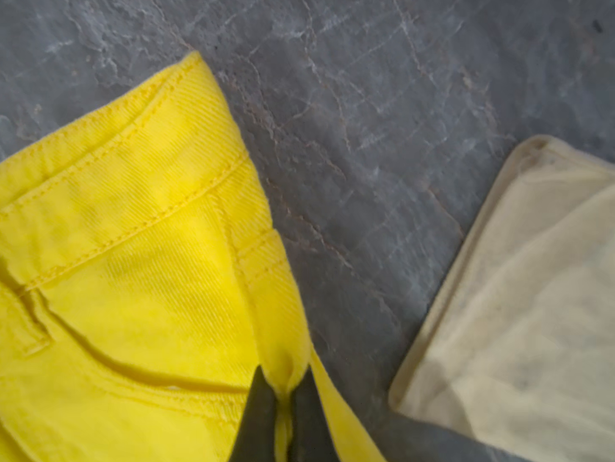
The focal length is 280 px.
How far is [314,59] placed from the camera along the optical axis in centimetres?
12.0

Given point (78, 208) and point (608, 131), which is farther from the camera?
point (608, 131)

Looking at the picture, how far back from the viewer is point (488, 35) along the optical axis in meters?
0.128

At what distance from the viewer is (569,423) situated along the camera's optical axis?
0.535 ft

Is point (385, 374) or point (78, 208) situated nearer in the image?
point (78, 208)

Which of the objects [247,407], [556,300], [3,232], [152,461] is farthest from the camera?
[556,300]

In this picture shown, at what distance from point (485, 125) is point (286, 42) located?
9.3 centimetres

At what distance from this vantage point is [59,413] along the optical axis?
0.119 metres

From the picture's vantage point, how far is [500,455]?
17.0 centimetres

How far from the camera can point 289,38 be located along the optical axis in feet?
0.385

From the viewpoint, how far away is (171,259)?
113mm

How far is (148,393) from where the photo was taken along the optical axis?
0.121 m

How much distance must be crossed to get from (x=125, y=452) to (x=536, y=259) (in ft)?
0.672

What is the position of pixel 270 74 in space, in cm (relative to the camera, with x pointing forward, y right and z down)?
(11.9, -1.6, -6.3)

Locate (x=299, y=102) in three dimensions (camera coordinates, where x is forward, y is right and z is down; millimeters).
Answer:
(123, -4, -52)

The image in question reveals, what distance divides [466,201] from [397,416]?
107mm

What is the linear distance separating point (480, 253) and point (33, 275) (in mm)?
197

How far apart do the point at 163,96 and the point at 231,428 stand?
0.444 feet

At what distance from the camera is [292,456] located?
6.9 centimetres

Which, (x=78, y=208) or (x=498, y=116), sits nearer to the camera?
(x=78, y=208)

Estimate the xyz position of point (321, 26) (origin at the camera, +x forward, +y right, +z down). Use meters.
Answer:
(0.118, 0.005, -0.080)

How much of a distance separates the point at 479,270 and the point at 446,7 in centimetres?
10.8

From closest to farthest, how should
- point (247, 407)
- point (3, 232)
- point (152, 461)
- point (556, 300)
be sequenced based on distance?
point (247, 407), point (3, 232), point (152, 461), point (556, 300)
